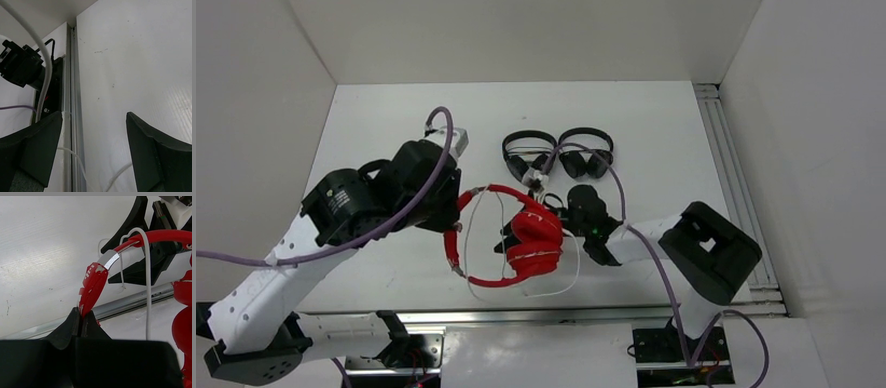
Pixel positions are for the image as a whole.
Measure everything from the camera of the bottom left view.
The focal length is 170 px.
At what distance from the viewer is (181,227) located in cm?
21.5

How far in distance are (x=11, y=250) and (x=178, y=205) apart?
36.8 cm

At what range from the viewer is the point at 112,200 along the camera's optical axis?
1.349ft

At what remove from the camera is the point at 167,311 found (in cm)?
47.0

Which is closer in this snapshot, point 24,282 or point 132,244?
point 132,244

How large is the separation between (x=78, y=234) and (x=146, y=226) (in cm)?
18.9

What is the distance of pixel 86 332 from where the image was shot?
9.0 cm

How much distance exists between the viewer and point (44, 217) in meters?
0.397

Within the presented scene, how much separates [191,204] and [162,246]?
5.2cm

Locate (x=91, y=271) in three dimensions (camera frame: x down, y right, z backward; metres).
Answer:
(-0.015, -0.003, -0.125)

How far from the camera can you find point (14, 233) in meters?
0.394

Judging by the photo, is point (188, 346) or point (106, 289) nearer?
point (188, 346)

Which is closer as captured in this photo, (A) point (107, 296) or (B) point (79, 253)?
(B) point (79, 253)

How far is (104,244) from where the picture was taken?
0.426 metres

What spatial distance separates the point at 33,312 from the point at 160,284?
0.354 meters

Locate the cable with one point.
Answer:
(148, 279)

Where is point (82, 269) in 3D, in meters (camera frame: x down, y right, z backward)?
(-0.059, -0.037, -0.429)

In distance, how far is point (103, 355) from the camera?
32mm
